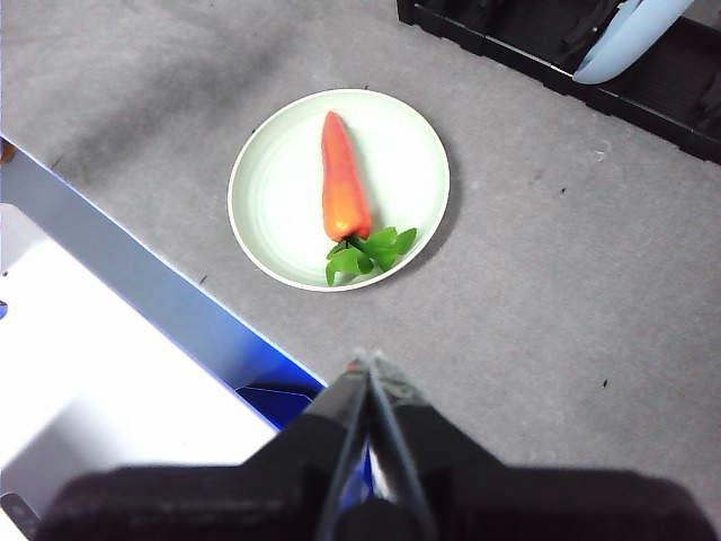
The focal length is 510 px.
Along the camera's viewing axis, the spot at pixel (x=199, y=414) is 0.42 m out.
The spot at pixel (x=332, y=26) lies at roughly 0.54 m from the camera.
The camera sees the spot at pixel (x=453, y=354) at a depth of 0.41 m.
